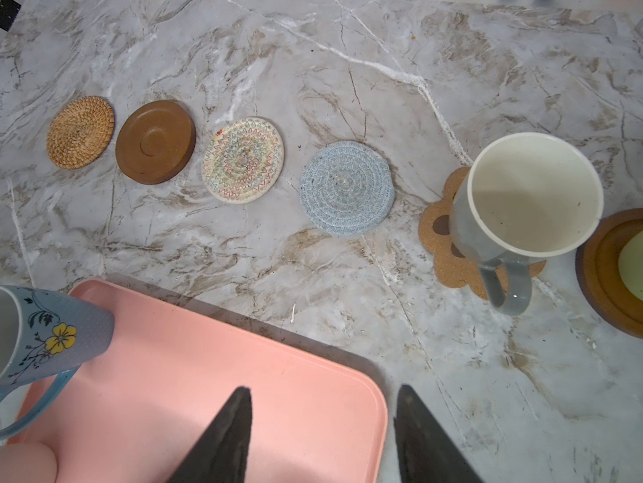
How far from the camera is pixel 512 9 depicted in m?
0.343

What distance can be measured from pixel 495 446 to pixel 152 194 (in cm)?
44.7

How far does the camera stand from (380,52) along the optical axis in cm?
36.2

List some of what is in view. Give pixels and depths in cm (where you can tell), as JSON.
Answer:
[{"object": "grey mug", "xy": [526, 197]}, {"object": "paw coaster", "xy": [429, 243], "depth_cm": 29.7}, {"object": "yellow flower", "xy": [61, 337], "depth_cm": 27.0}]

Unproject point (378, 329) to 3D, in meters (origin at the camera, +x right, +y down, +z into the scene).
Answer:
(0.057, 0.082, 0.293)

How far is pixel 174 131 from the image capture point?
0.380 meters

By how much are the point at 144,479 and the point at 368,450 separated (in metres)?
0.228

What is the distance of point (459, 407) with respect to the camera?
0.267m

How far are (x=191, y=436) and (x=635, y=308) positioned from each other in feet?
1.396

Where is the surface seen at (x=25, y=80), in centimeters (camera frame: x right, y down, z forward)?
(-47.2, -24.2, 46.5)

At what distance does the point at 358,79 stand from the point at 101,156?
36.2 centimetres

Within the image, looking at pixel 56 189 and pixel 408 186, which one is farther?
pixel 56 189

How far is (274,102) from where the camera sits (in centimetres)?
37.3

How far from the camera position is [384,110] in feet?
1.129

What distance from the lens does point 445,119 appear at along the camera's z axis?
1.077ft

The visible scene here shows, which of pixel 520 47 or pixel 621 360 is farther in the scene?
pixel 520 47

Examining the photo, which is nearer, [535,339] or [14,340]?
[535,339]

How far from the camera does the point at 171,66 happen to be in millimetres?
418
